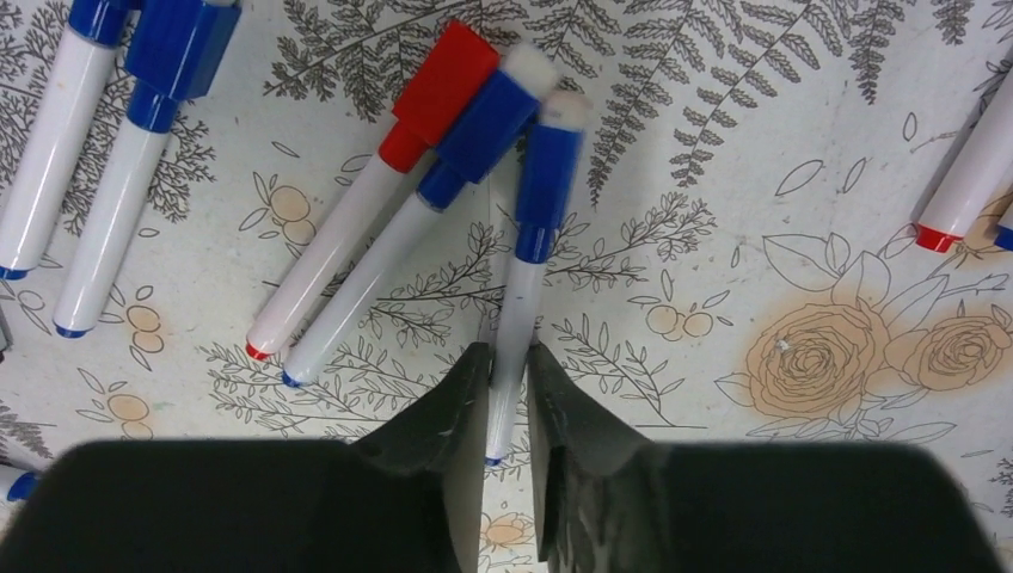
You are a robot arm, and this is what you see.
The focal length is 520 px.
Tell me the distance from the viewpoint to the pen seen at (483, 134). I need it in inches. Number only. 4.5
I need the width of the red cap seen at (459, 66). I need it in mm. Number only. 12
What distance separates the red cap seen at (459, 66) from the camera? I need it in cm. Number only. 10.6
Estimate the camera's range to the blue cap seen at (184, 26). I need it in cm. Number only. 10.5
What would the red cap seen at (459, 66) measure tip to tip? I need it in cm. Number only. 3.5
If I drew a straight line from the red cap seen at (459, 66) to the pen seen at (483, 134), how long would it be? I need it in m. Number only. 0.015
